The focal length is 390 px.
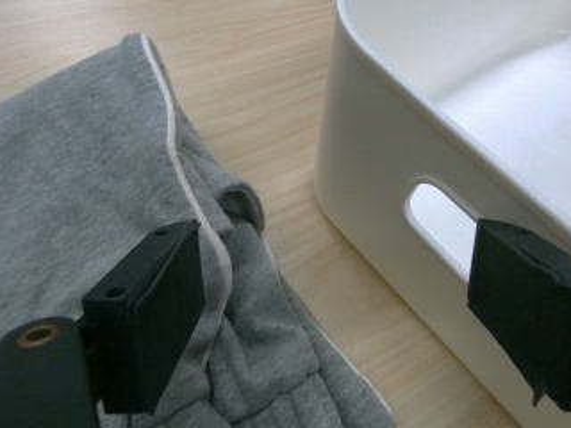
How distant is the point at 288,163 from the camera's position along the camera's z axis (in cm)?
19.9

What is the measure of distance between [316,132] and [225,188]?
3.67 inches

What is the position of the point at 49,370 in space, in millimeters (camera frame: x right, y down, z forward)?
(-34, 22, 57)

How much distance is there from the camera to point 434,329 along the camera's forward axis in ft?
0.517

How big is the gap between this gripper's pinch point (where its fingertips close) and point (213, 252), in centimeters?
3.8

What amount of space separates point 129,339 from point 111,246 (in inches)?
2.97

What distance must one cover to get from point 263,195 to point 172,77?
0.302ft

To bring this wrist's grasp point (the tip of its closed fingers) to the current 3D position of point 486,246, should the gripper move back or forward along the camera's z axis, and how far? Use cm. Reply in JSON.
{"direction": "back", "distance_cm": 2.8}

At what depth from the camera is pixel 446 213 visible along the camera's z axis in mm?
194

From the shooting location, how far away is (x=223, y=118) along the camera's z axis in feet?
0.690

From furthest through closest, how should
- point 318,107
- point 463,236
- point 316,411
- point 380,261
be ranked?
point 318,107 → point 463,236 → point 380,261 → point 316,411

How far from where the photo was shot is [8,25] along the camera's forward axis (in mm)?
228

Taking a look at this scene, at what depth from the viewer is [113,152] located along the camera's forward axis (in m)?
0.138

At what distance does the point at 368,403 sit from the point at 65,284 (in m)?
0.110

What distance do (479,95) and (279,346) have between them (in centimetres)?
19.9

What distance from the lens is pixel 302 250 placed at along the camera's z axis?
0.176 metres

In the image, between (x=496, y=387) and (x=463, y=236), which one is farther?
(x=463, y=236)

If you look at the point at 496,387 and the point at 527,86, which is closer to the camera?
the point at 496,387

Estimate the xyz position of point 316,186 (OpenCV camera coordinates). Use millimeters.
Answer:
(15, -13, 180)

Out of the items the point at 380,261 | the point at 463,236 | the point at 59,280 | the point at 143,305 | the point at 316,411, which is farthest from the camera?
the point at 463,236

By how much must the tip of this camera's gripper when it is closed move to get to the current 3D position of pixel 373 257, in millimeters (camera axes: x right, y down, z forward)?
(23, 12, 55)

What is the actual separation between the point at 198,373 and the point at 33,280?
68 millimetres

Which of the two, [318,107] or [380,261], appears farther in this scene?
[318,107]

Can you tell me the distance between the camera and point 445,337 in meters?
0.156

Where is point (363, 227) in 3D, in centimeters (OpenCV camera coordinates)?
(3.3, 0.6, 16.3)

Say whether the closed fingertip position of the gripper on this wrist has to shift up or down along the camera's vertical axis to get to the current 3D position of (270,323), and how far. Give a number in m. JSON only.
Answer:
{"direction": "down", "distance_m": 0.029}

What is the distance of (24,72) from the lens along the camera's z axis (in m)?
0.213
